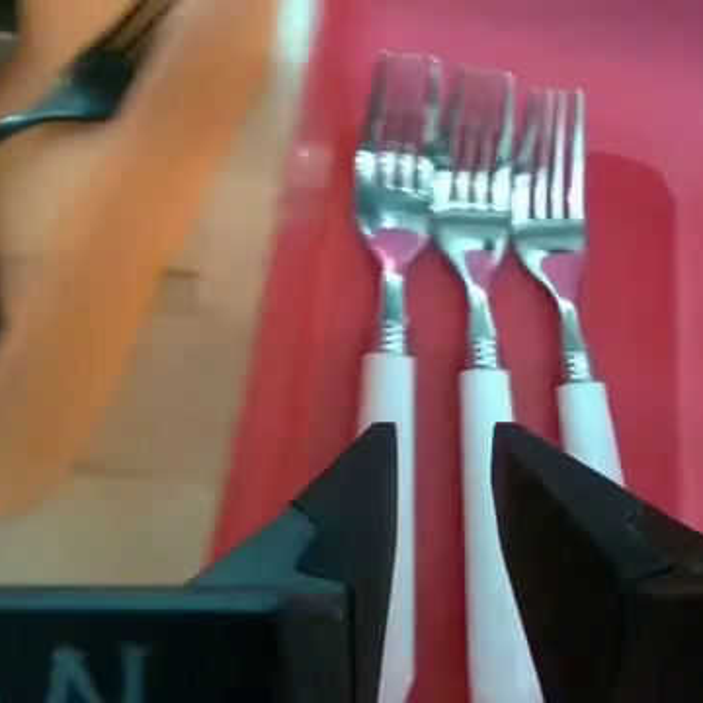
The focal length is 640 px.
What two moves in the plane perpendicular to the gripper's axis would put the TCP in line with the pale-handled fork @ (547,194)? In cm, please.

3.3 centimeters to the right and 3.1 centimeters up

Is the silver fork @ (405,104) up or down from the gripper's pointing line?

up

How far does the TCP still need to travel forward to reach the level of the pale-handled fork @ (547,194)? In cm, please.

9.7 centimeters

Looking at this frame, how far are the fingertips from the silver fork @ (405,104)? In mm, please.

124 millimeters

